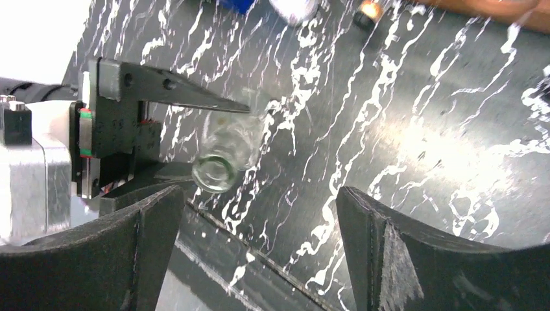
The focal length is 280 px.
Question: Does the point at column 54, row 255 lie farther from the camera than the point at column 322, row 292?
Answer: no

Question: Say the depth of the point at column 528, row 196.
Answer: I'd say 0.298 m.

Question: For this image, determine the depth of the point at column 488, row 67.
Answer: The camera is 0.321 m from the point at column 488, row 67.

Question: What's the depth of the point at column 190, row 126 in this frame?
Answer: The camera is 0.502 m from the point at column 190, row 126.

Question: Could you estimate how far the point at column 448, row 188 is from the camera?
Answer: About 0.329 m.

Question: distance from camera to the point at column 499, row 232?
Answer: It's 0.305 m away.

